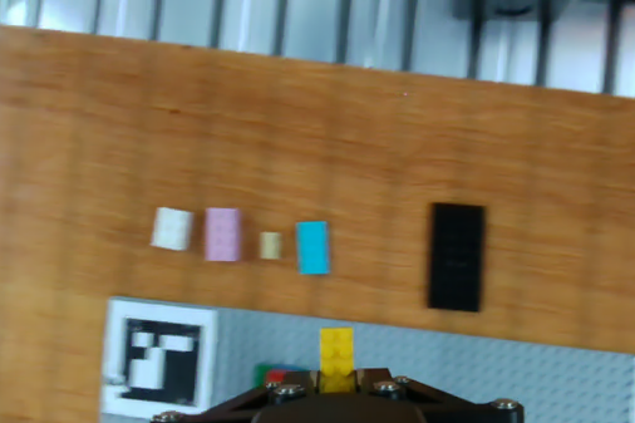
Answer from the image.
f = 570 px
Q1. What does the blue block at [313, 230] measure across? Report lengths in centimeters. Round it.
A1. 2 cm

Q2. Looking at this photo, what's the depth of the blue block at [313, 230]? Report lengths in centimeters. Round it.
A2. 35 cm

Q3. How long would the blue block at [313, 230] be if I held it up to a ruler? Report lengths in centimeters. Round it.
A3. 3 cm

